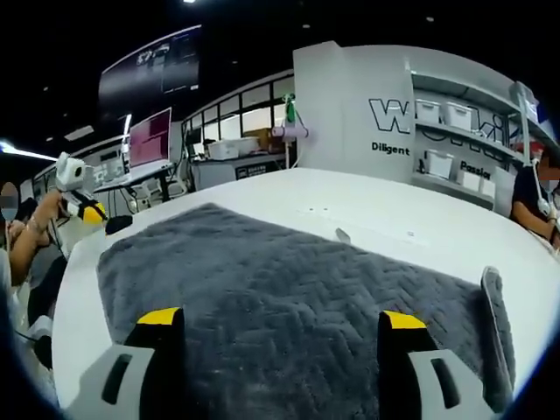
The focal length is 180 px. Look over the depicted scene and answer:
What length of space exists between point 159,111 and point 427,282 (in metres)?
0.983

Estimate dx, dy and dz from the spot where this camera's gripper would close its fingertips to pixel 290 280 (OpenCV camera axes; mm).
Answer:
(-1, 9, 84)

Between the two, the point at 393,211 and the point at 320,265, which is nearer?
the point at 320,265

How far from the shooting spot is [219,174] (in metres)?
2.314

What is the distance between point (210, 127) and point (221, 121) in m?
0.645

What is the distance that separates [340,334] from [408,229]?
288mm

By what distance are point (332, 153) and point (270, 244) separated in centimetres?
252.7

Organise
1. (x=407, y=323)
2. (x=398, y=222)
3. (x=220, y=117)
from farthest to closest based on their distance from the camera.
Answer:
(x=220, y=117)
(x=398, y=222)
(x=407, y=323)

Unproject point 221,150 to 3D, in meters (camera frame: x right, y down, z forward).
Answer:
(-0.749, -0.944, 2.089)

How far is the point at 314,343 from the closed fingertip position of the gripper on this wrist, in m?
0.048

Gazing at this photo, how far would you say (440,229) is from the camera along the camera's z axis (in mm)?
306

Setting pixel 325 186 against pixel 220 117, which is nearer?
pixel 325 186

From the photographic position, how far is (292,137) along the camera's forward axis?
2192 mm

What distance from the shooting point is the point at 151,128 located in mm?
572

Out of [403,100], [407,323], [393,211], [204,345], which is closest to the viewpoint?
[407,323]

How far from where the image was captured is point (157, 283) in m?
0.196

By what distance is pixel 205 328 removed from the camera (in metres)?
0.146

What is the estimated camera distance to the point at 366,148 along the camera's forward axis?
7.262 feet

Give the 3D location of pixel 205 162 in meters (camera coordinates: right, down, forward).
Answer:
(-1.084, -0.896, 2.350)

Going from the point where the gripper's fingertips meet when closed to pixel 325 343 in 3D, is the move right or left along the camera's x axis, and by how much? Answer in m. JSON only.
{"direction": "right", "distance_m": 0.025}

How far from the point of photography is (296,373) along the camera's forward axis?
108 mm

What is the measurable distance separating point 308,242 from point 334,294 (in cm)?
11.2

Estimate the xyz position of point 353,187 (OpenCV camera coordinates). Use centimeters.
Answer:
(26.1, -13.9, 63.2)

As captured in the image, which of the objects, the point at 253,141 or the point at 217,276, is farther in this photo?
the point at 253,141

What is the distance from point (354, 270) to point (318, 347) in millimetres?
118

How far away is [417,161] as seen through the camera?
1745 mm

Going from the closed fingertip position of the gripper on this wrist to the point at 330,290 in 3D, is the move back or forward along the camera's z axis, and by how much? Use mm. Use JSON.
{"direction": "forward", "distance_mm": 65}
